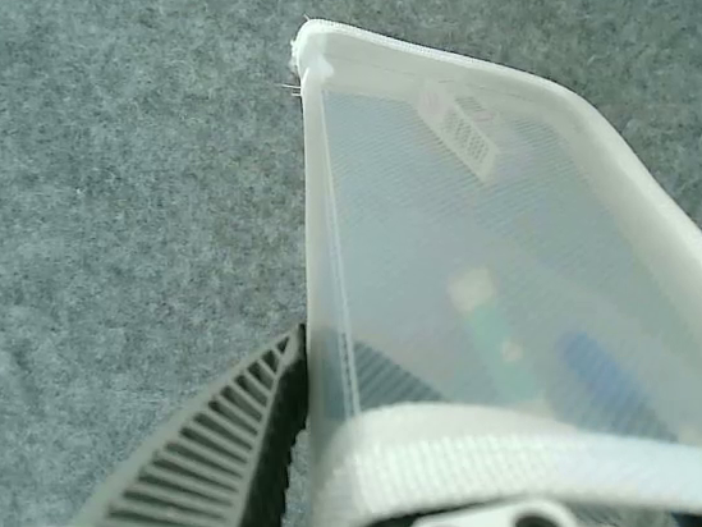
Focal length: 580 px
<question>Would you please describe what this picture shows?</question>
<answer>A translucent mesh pouch with a few blurry items visible through it lies on a grey, felt-like surface, with a ribbed gripper finger beside it.</answer>
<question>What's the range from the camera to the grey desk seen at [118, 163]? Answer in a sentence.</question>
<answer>From where the picture was taken, the grey desk seen at [118, 163] is about 23.3 cm away.</answer>
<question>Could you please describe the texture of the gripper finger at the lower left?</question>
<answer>It has a row of parallel ridges along it.</answer>
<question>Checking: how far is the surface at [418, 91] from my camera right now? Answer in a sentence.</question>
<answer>Seen from the camera, the surface at [418, 91] lies at a depth of 24.4 cm.</answer>
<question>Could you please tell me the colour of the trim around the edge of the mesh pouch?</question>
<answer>White</answer>
